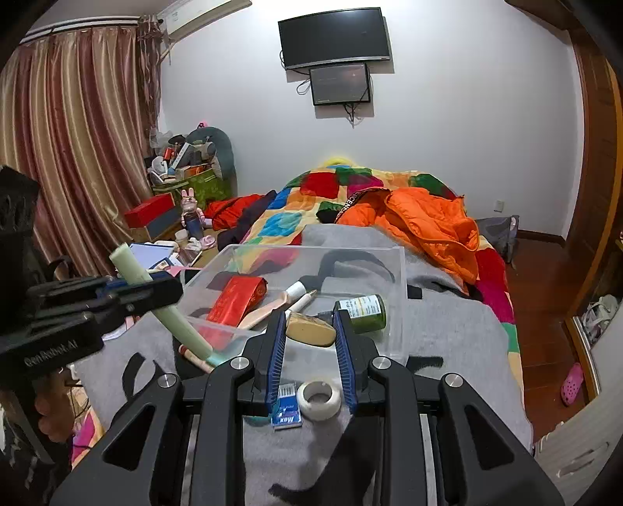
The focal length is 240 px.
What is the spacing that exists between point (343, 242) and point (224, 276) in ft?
0.750

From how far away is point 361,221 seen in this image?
56.8 centimetres

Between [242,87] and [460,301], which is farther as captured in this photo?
[242,87]

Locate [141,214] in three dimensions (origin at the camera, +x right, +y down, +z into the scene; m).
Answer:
(-0.859, -0.231, 1.028)

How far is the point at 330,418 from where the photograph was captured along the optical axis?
0.608 feet

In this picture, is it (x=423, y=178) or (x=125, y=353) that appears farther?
(x=423, y=178)

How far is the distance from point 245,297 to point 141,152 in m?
2.133

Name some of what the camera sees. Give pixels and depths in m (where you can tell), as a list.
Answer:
- clear plastic box [397, 272]
- small blue packet [287, 409]: 0.192 m
- green jar [364, 311]: 0.247 m
- bed [448, 350]: 0.219 m

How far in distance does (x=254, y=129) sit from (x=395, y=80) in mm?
1137

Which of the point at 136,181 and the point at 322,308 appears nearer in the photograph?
the point at 322,308

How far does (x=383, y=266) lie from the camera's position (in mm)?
296

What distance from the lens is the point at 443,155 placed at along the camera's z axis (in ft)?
4.614

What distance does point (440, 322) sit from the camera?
0.844ft

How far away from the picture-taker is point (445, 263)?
43.1cm

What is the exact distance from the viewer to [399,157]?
1532mm

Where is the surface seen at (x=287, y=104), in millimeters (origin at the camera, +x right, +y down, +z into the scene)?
(-142, -1148, 1521)

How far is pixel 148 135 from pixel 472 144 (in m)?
2.682

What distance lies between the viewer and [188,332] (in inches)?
6.13
